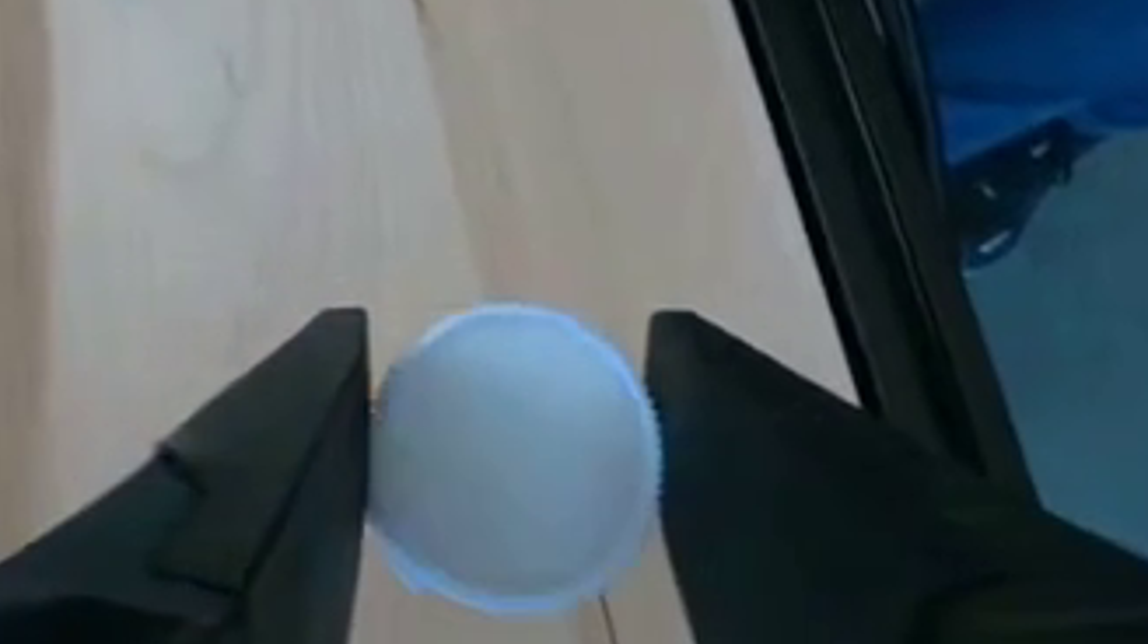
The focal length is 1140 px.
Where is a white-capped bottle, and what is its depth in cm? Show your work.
Pixel: (516, 456)
Edges: (506, 615), (527, 307)
Span in the image = √((527 - 506)² + (615 - 307)²) = 309 px
True span ≈ 2.6 cm
Distance = focal length · true span / span in the image = 1140 · 2.6 / 309 = 9.6 cm
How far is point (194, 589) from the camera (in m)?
0.057
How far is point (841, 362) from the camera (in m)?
0.174
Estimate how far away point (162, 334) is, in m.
0.162
